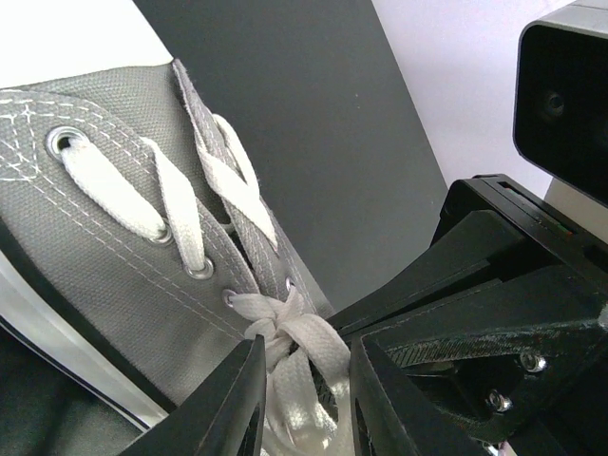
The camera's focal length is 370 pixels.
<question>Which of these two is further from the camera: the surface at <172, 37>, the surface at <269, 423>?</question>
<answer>the surface at <172, 37></answer>
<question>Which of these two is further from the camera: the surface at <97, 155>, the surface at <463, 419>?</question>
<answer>the surface at <463, 419></answer>
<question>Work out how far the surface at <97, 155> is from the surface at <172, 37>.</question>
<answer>12.2 centimetres</answer>
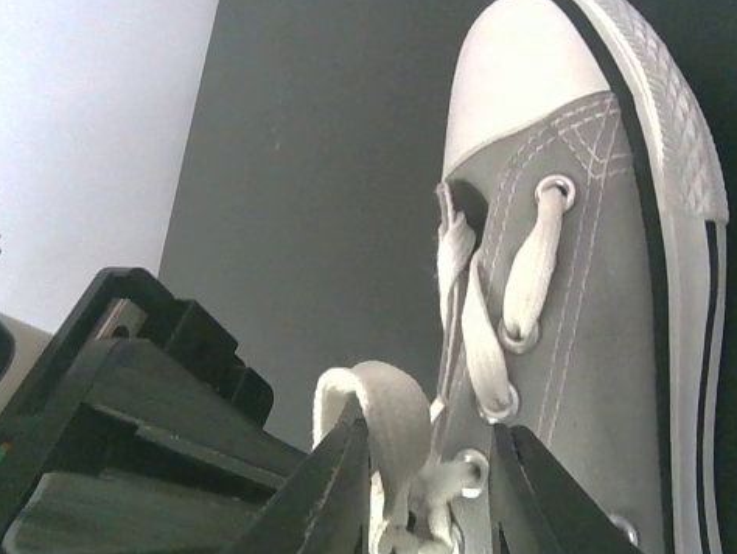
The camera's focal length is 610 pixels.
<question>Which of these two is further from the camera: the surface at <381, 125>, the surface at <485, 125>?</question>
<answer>the surface at <381, 125></answer>
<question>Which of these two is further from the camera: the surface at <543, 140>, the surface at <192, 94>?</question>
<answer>the surface at <192, 94></answer>
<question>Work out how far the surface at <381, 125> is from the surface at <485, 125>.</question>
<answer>14.6 centimetres</answer>
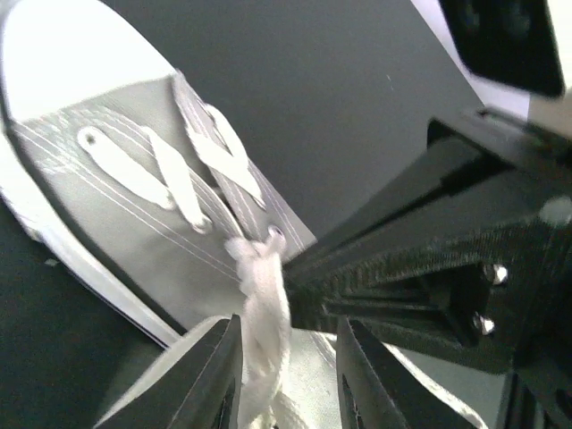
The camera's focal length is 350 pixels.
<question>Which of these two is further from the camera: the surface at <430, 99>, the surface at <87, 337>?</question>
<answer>the surface at <430, 99></answer>
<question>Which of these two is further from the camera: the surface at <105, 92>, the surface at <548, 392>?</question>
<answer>the surface at <105, 92></answer>
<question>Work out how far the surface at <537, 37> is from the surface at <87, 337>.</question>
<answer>17.2 centimetres</answer>
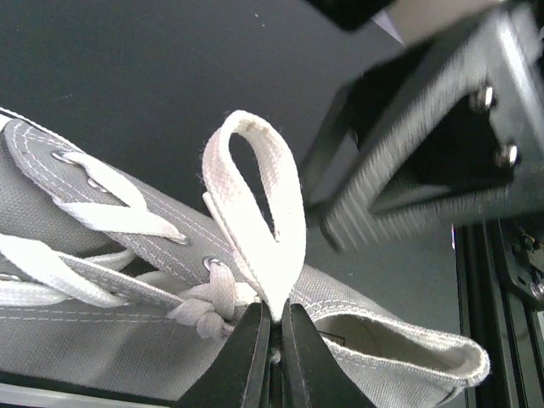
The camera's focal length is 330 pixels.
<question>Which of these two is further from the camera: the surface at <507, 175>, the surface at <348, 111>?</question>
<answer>the surface at <348, 111></answer>
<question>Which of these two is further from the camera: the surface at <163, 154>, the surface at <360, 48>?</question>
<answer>the surface at <360, 48></answer>
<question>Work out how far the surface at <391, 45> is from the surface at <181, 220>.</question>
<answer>47.3 centimetres</answer>
